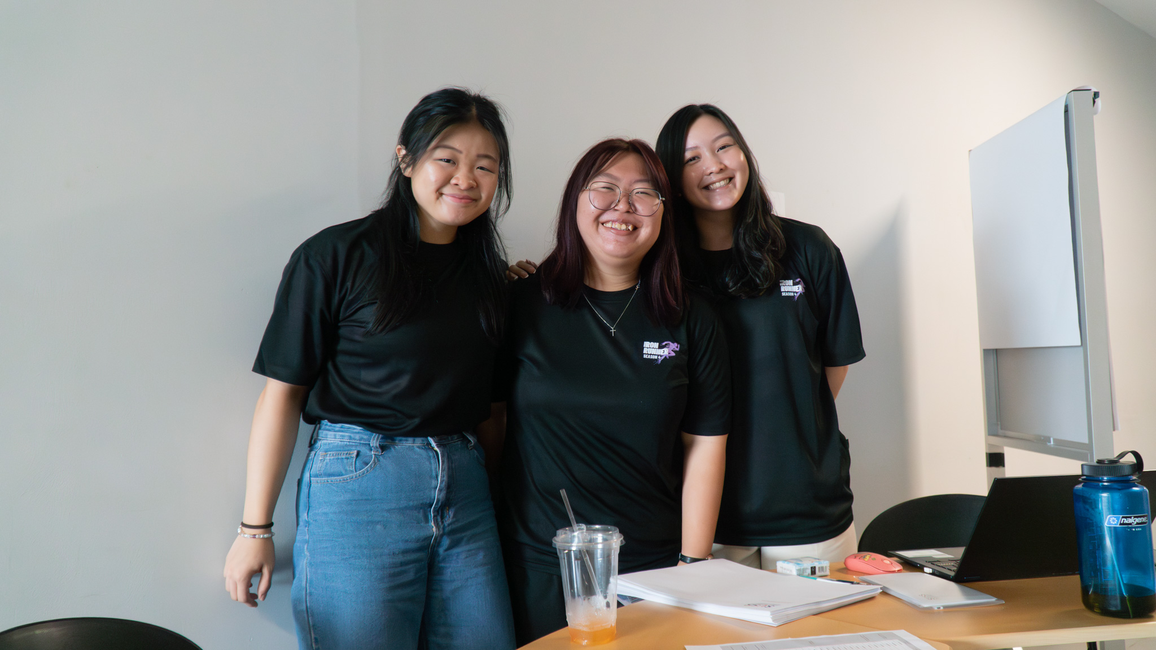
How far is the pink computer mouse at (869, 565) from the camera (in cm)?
142.9
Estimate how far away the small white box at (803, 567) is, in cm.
138.8
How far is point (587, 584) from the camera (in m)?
1.088
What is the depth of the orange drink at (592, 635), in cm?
107.4
